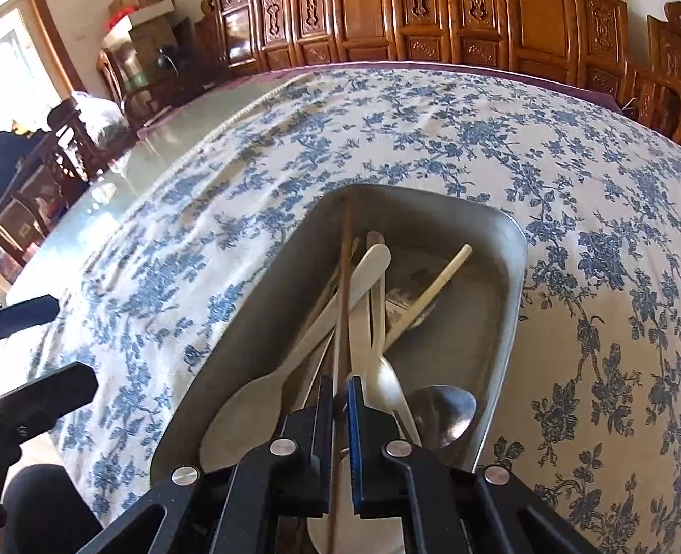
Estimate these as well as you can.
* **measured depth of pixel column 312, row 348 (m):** 0.17
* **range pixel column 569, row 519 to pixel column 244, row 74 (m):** 1.89
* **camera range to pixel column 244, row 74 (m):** 1.38
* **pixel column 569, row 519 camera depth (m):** 0.09
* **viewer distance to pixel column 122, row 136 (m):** 1.30
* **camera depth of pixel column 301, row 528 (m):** 0.12
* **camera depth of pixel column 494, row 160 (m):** 0.28
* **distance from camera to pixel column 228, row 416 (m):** 0.14
